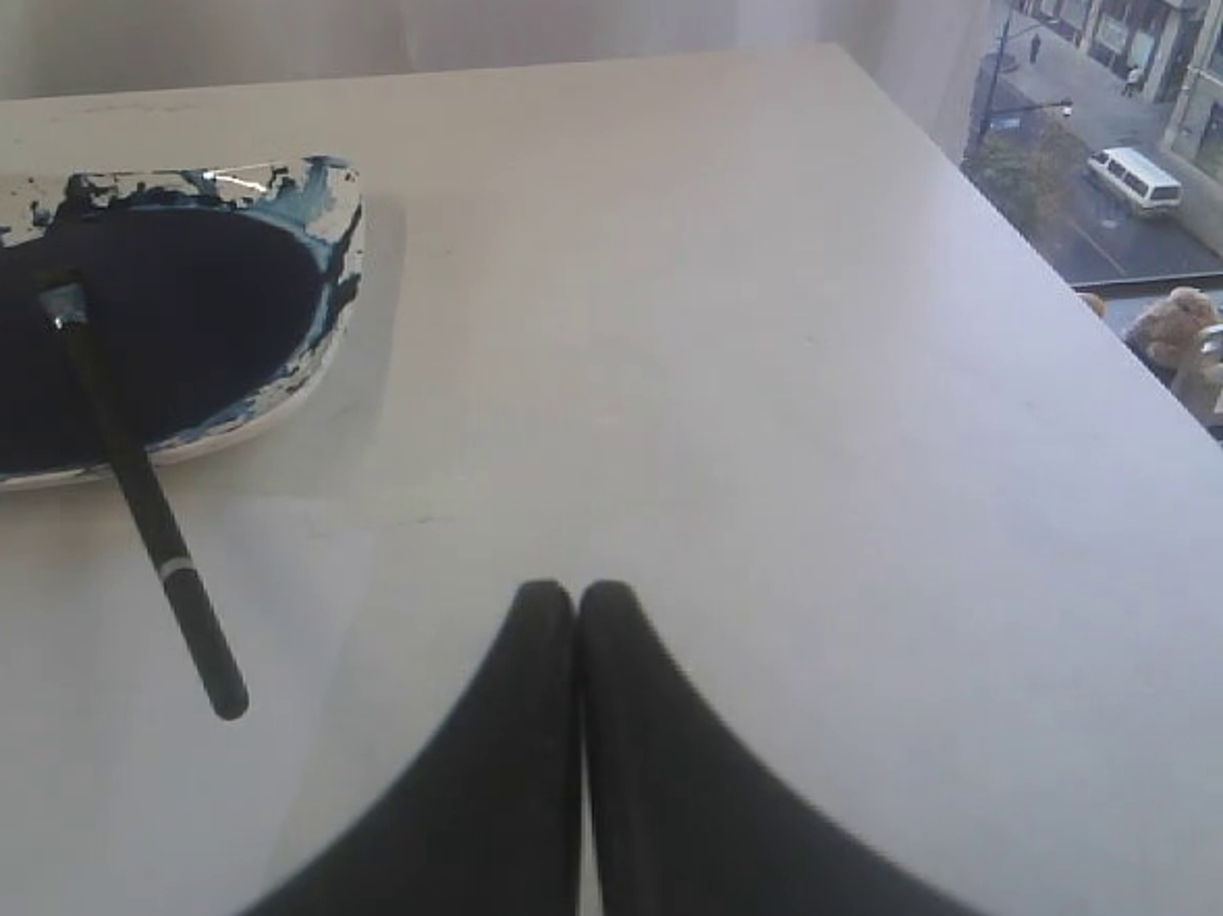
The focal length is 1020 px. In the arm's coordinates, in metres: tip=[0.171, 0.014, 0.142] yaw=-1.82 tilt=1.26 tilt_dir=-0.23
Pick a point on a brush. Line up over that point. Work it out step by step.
Brush: pixel (146, 503)
Where the gripper would land: below the image
Offset right in the image ≈ -0.127 m
Offset up in the image ≈ 0.150 m
Image right, in the arm's axes = (cos(yaw), sin(yaw)) = (cos(-1.82), sin(-1.82)) = (-0.247, -0.969)
Image up, in the arm's axes = (-sin(yaw), cos(yaw)) = (0.969, -0.247)
Move = offset right × image right + offset up × image up = -0.127 × (-0.247, -0.969) + 0.150 × (0.969, -0.247) = (0.177, 0.086) m
New position = tip + move = (0.171, 0.014) + (0.177, 0.086) = (0.348, 0.100) m
Distance to move = √(0.177² + 0.086²) = 0.197 m
Lined up before moving (within 0.02 m)? 0.197 ≥ 0.02, so no
